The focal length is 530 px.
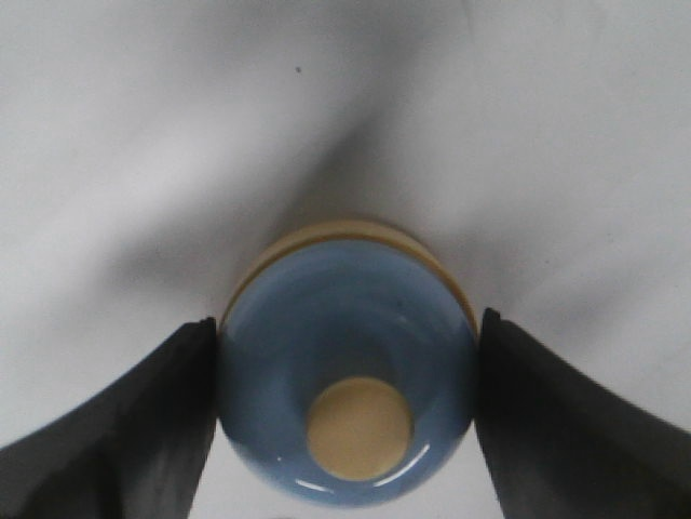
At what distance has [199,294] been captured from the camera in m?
0.140

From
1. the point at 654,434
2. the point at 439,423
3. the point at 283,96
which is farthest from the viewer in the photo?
the point at 283,96

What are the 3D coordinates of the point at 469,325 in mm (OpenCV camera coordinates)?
(26, 19, 113)

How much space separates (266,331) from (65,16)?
0.088 meters

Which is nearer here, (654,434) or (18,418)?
(654,434)

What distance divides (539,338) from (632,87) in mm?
72

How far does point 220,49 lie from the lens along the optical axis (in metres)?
0.127

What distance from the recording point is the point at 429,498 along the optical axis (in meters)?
0.159

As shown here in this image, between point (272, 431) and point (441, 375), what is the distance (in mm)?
33

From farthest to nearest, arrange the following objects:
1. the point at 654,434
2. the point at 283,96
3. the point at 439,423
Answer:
the point at 283,96 > the point at 439,423 > the point at 654,434

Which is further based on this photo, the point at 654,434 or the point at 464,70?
the point at 464,70

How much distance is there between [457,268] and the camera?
145mm

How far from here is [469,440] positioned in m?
0.155

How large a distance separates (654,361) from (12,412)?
7.11 inches

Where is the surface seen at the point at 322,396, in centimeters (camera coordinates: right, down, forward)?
(-0.4, 2.8, 9.1)

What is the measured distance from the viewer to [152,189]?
0.133 m

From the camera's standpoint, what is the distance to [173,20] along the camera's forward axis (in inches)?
4.93

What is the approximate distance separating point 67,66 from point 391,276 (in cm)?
9.1

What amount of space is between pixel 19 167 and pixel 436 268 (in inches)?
4.06

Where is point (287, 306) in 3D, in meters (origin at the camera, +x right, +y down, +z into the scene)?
(-0.011, 0.013, 0.100)

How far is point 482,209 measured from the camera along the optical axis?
142 millimetres

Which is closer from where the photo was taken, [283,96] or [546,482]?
[546,482]

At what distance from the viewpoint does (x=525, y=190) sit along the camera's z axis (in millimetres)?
142
